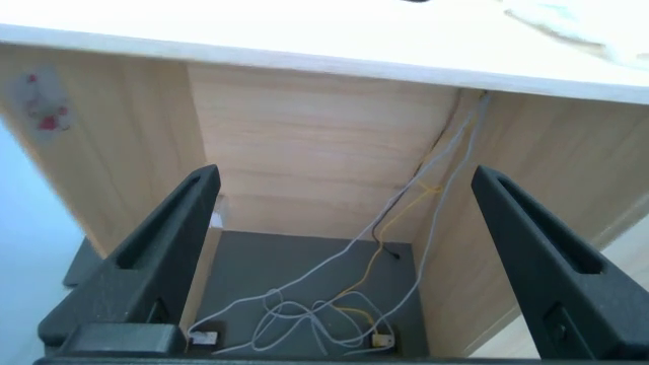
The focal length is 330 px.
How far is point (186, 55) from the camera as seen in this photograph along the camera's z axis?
11.65 inches

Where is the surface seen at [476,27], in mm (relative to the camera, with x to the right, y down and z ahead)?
(159, -165, 336)

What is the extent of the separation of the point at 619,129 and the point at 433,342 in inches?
30.32

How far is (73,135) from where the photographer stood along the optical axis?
0.445 m

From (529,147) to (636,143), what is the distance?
0.201 meters

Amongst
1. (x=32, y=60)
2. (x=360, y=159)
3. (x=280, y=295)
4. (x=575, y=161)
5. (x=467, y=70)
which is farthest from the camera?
(x=280, y=295)

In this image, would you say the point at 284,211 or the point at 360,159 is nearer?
the point at 360,159

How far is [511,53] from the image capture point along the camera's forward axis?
1.025 ft

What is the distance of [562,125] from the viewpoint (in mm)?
550

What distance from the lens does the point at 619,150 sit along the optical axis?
0.450 metres

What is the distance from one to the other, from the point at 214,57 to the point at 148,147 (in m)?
0.413

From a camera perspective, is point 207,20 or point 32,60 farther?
point 32,60

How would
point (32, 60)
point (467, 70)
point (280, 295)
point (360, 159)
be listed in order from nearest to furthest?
point (467, 70) < point (32, 60) < point (360, 159) < point (280, 295)

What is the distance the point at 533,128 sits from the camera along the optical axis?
24.32 inches

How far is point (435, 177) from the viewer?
0.994m

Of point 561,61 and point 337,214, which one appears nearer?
point 561,61

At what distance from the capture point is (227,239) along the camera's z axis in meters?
1.180

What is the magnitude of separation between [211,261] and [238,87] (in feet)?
2.000

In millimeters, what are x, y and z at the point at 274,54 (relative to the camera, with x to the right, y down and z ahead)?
(-41, -119, 291)

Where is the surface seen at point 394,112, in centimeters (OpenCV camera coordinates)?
(18.9, -19.7, 84.5)

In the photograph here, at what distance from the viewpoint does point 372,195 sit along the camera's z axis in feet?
3.498

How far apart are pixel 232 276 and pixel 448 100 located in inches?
33.20

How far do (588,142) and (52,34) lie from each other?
67.4 cm
